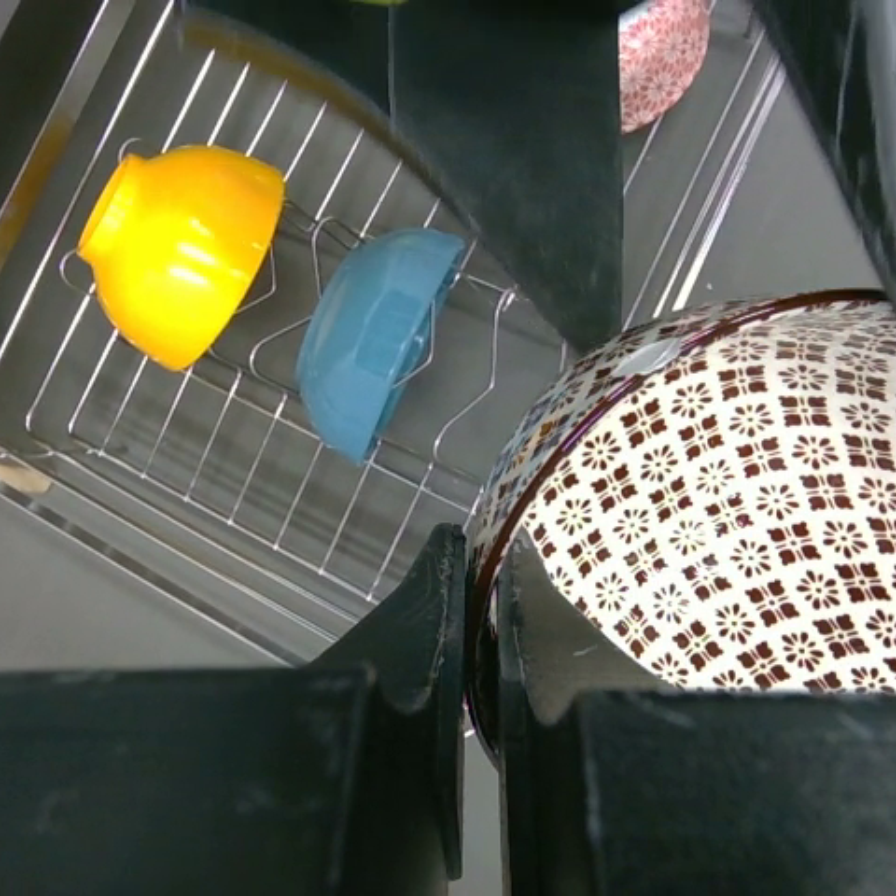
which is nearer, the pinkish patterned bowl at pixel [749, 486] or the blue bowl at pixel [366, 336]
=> The pinkish patterned bowl.
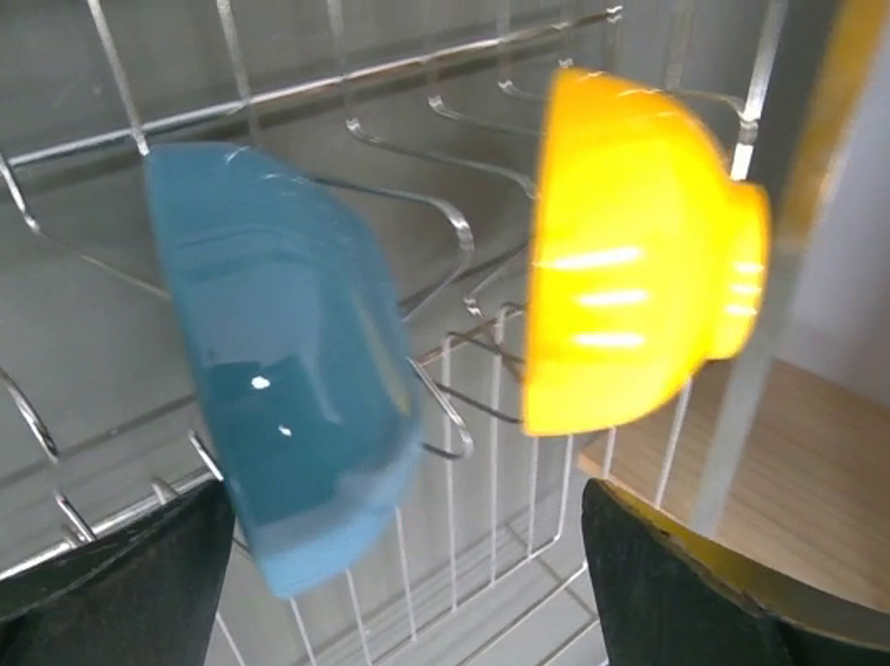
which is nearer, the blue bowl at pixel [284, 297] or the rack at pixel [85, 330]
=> The blue bowl.
